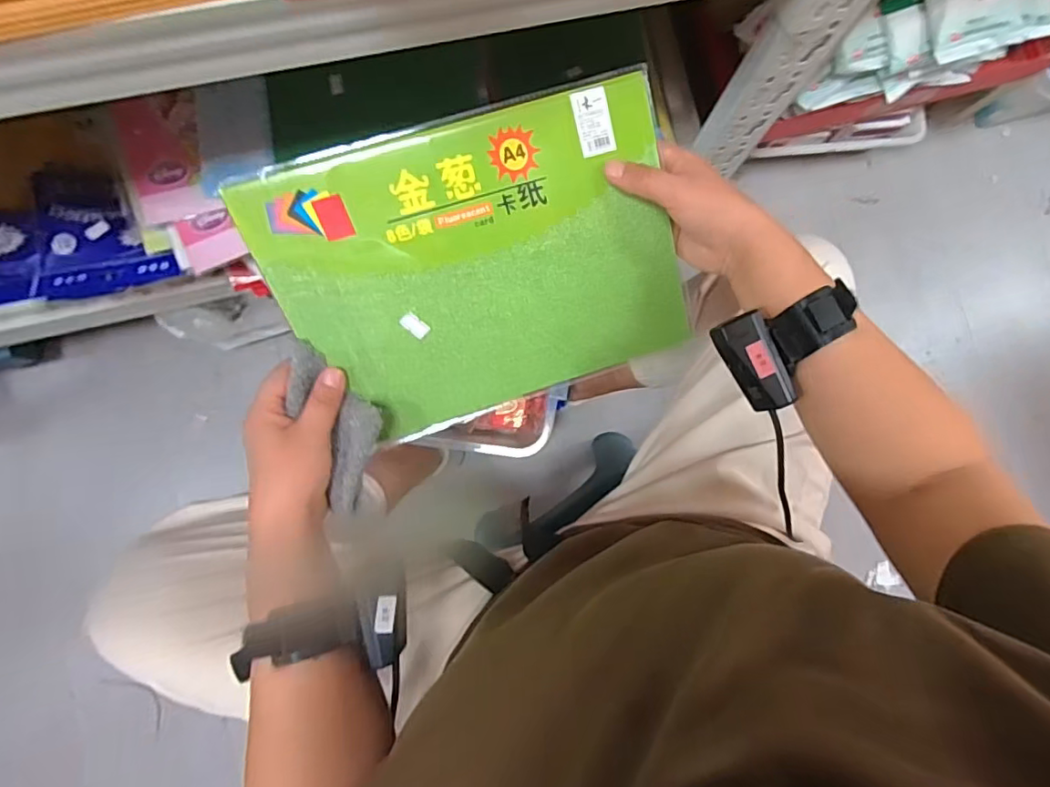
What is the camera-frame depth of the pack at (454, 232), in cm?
42.1
